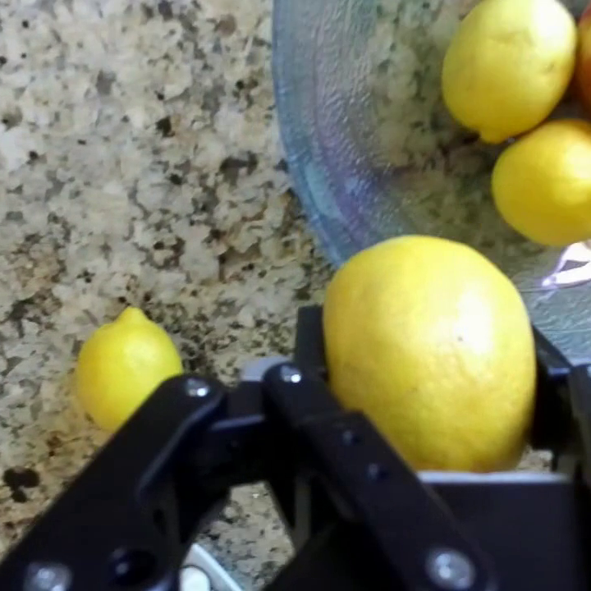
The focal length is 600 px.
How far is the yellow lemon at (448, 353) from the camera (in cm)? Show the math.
Actual size ≈ 4.8 cm
Edges: (326, 353), (535, 353)
Apparent size = 535 − 326 = 209 px
Distance = focal length × actual size / apparent size = 600 × 4.8 / 209 = 13.8 cm
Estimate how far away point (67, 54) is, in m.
0.31
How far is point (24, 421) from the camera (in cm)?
38.2
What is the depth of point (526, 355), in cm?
13.8
